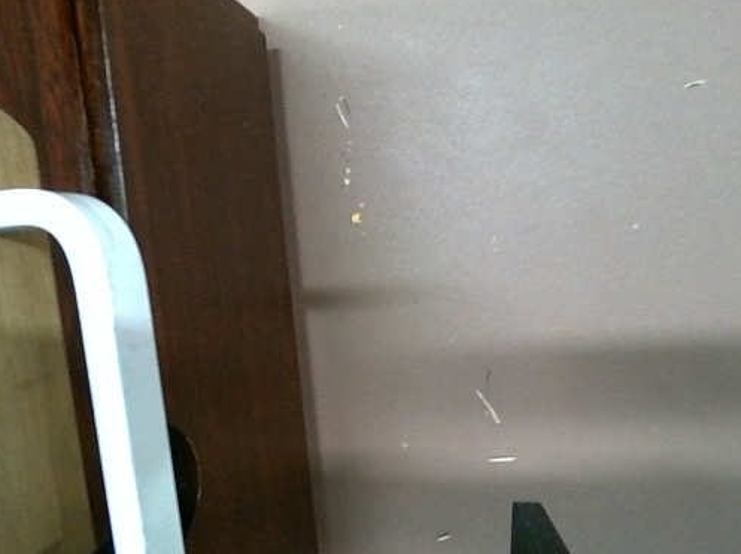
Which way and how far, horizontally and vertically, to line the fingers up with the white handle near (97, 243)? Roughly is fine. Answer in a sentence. To point right at the white handle near (97, 243), I need to shift 45 mm to the left and 77 mm up.
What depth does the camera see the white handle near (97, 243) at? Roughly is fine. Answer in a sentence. By my estimate, the white handle near (97, 243) is 113 mm from the camera.
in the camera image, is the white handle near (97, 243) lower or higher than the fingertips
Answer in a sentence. In the camera image, the white handle near (97, 243) appears higher than the fingertips.
